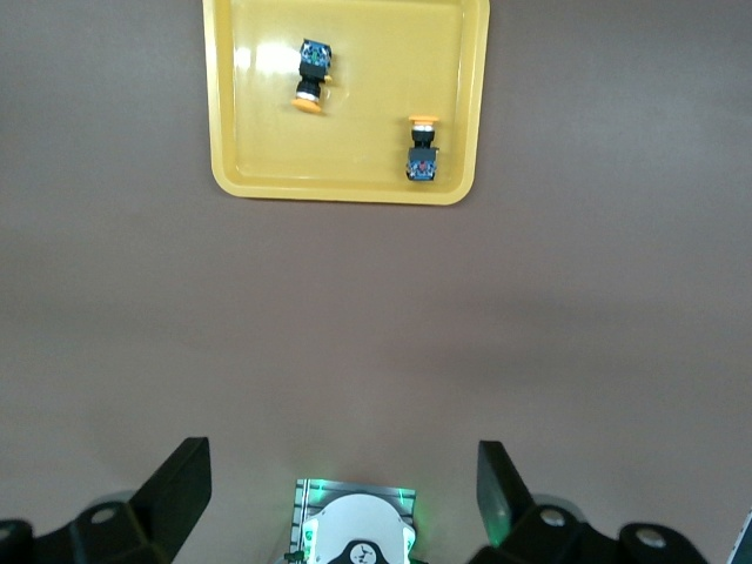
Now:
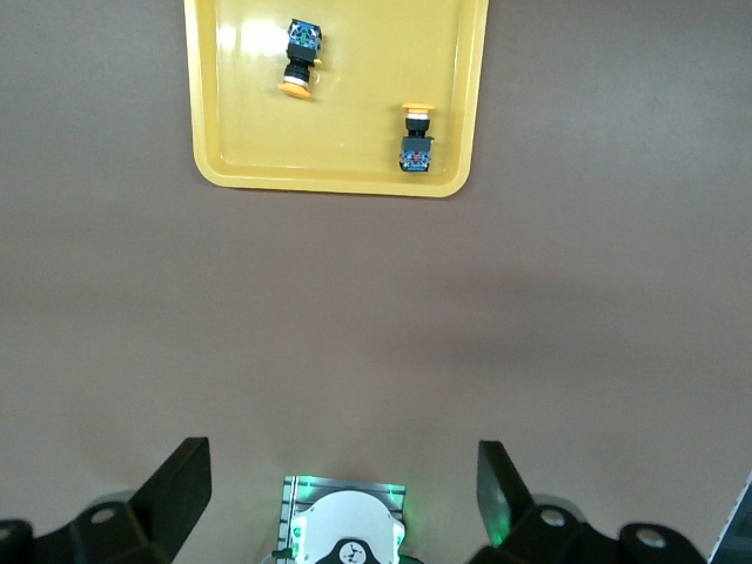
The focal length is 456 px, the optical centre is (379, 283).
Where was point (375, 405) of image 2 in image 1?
[385, 409]
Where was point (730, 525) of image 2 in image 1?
[745, 532]
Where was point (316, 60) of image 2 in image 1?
[327, 77]
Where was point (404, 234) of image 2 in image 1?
[412, 241]
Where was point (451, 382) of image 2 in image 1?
[459, 386]
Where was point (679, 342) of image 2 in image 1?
[685, 346]
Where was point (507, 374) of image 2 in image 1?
[514, 378]
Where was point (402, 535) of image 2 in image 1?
[412, 539]
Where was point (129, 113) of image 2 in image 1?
[152, 129]
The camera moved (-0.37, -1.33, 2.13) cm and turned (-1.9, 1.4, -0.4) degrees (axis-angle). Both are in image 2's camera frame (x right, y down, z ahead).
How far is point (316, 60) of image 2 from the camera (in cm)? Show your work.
Same point in image 1: (327, 77)
Lens distortion: small
Without the rotation = (327, 77) rotated by (1.9, -1.4, 0.4) degrees = (316, 57)
Disparity in y = 57 − 60 = -3 px, too small to triangulate
Estimated depth ≈ 53.2 cm
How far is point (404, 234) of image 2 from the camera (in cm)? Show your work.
Same point in image 1: (412, 241)
Lens distortion: small
Without the rotation = (412, 241) rotated by (1.9, -1.4, 0.4) degrees = (401, 226)
Disparity in y = 226 − 234 = -8 px, too small to triangulate
Estimated depth ≈ 60.6 cm
